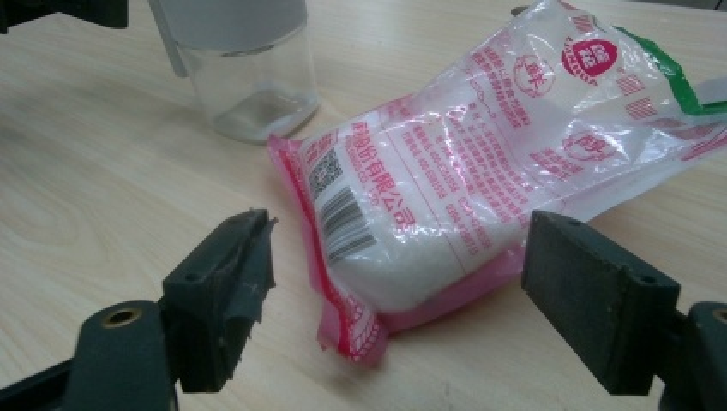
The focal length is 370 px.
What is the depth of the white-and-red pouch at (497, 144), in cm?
17.0
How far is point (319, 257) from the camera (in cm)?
16.3
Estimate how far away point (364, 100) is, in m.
0.30
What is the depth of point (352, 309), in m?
0.14
